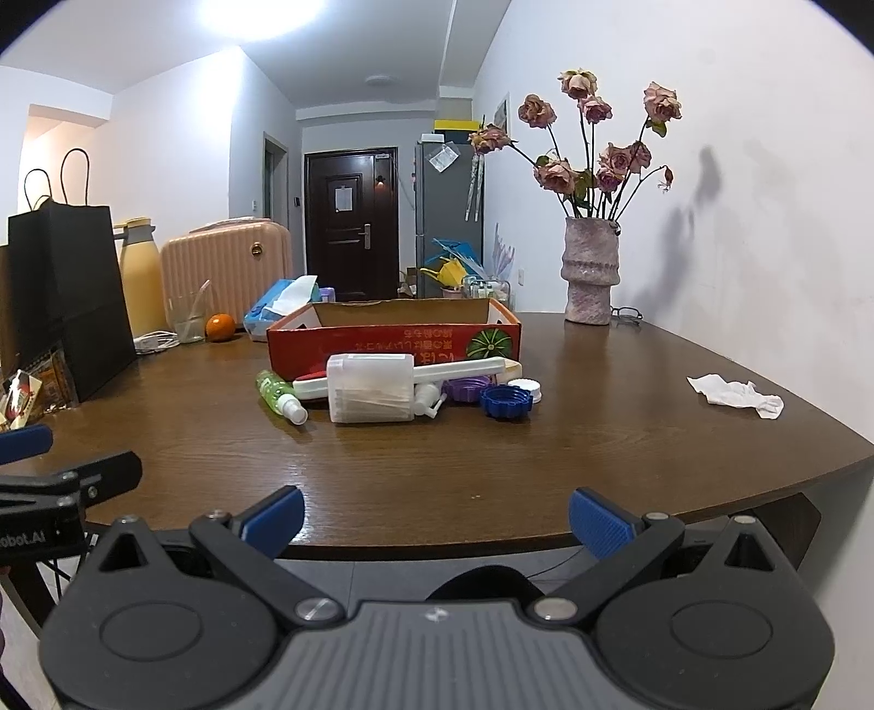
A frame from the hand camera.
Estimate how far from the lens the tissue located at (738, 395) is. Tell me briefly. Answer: Around 17.4 inches.
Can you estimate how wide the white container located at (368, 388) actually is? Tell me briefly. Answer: Maybe 3.2 inches.
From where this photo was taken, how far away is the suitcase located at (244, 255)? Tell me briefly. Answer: Close to 30.1 inches.
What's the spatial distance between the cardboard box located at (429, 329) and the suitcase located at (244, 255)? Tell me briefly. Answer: Roughly 20.9 inches.
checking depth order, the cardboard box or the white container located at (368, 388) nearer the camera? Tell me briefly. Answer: The white container, I think.
